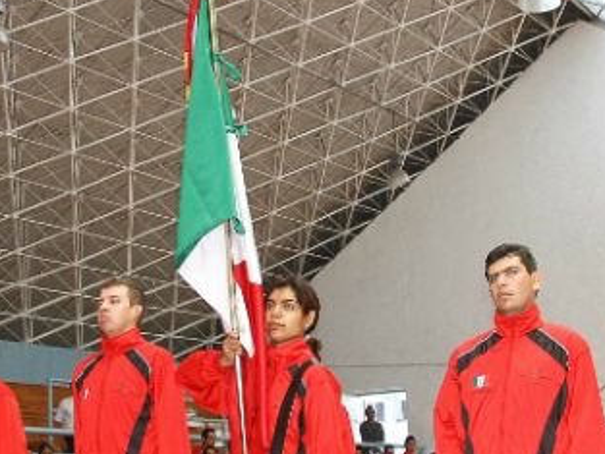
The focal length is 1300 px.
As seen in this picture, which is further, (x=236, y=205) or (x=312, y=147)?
(x=312, y=147)

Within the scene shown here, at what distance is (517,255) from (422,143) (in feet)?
81.1

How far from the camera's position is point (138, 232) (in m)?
27.2

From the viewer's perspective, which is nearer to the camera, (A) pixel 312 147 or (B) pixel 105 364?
(B) pixel 105 364

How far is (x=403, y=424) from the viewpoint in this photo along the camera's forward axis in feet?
89.1

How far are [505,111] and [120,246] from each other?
847cm

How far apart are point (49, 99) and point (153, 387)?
62.0 ft

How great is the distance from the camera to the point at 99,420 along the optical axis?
496 cm

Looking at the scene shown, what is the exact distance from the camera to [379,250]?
28.8 meters

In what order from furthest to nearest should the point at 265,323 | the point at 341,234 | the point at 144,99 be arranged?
the point at 341,234, the point at 144,99, the point at 265,323

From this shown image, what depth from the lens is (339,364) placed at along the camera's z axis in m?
28.6

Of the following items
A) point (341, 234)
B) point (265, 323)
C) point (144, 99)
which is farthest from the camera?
point (341, 234)

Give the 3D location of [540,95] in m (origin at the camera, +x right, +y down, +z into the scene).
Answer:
(4.79, -2.64, 27.27)

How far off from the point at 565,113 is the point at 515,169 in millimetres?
1471

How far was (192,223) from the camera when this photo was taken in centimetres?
493

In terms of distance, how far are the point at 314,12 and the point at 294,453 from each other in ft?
67.2

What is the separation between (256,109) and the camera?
1021 inches

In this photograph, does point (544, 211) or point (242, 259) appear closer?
point (242, 259)

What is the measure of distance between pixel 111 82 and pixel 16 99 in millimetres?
1771

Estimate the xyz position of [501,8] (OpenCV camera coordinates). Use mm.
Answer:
(3923, -4317, 26753)

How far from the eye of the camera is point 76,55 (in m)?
22.5

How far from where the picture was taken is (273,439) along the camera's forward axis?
4.61 meters

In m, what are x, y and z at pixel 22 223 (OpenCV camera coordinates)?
(-5.52, -0.09, 25.43)
